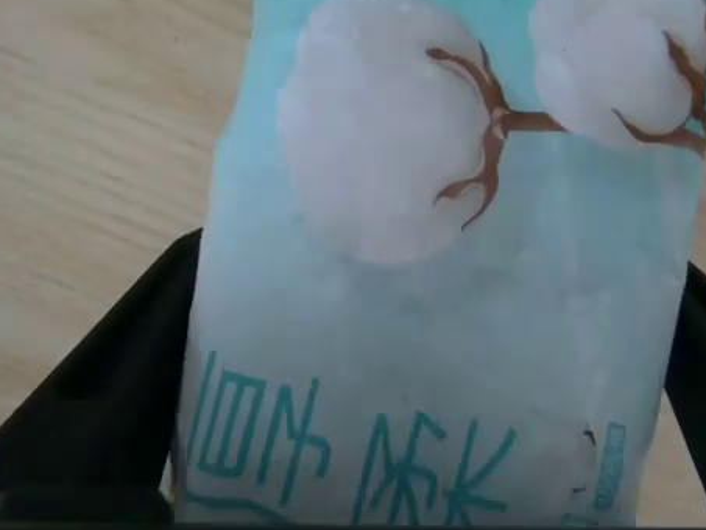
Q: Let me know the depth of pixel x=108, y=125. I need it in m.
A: about 0.146 m
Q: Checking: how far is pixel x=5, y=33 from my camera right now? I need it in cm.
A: about 15.1 cm
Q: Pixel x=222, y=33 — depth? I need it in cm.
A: about 14.7 cm
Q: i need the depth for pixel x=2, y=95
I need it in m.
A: about 0.149 m
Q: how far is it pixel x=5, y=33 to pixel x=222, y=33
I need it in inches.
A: about 2.4 in
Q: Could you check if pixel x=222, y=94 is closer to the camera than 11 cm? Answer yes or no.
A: no
